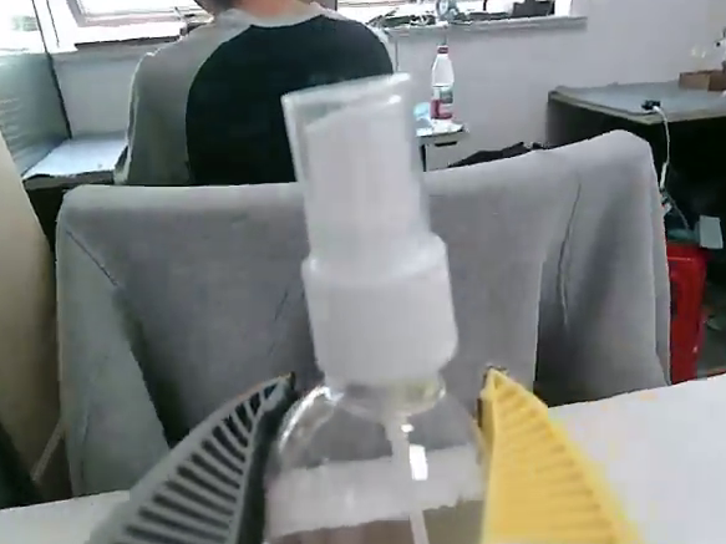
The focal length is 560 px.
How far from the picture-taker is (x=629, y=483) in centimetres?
40.0

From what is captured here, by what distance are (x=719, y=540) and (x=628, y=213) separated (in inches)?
9.82

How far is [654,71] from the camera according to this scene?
2.362 metres

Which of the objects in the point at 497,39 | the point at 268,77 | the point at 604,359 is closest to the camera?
the point at 604,359

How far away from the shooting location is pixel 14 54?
4.700 ft

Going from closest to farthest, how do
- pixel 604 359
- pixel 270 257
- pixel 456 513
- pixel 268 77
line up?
pixel 456 513 → pixel 270 257 → pixel 604 359 → pixel 268 77

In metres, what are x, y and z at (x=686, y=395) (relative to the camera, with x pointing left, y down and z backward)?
(-0.282, 0.107, -0.496)

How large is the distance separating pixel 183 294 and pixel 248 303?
0.150 feet

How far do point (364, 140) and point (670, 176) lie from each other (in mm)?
2152

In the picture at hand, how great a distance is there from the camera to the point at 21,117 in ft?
4.716

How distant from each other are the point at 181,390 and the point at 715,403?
442 mm

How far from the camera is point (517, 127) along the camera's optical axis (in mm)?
2367

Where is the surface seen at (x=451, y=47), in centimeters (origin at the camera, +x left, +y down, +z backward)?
(-34.2, -86.8, -221.1)

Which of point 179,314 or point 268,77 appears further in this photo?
point 268,77

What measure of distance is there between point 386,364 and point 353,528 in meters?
0.029

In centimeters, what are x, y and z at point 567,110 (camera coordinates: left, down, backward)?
(-84.2, -66.8, -236.4)

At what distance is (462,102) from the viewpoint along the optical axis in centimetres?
229.7

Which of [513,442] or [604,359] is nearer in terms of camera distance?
[513,442]

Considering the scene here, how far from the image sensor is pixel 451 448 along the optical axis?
4.02 inches

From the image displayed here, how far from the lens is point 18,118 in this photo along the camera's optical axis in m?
1.412

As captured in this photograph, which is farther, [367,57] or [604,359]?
[367,57]

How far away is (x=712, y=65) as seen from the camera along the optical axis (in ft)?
7.837

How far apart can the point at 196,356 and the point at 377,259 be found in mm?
353
